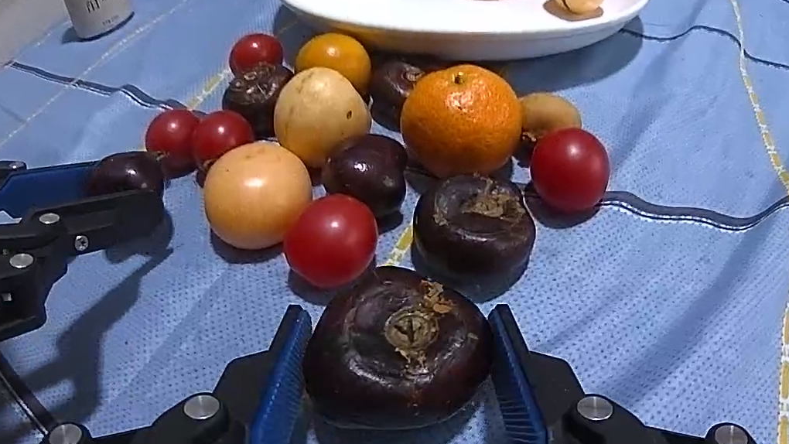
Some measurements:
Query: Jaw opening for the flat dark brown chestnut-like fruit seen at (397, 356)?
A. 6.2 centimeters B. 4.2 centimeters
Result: B
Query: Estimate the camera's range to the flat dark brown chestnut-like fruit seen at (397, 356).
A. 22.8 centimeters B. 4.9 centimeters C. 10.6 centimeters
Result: C
